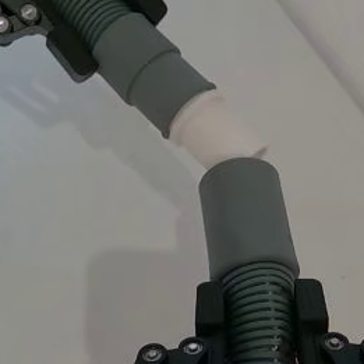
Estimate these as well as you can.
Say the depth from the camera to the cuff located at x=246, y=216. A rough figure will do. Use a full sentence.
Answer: The cuff located at x=246, y=216 has a depth from the camera of 17 cm.
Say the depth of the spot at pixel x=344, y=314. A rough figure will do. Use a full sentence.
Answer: The spot at pixel x=344, y=314 has a depth from the camera of 26 cm.
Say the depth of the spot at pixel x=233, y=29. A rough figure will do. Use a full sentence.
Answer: The spot at pixel x=233, y=29 has a depth from the camera of 38 cm.
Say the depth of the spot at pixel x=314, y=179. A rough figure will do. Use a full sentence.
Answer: The spot at pixel x=314, y=179 has a depth from the camera of 32 cm.
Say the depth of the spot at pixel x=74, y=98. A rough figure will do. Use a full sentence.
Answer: The spot at pixel x=74, y=98 has a depth from the camera of 30 cm.
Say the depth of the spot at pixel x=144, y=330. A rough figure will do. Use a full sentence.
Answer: The spot at pixel x=144, y=330 has a depth from the camera of 23 cm.
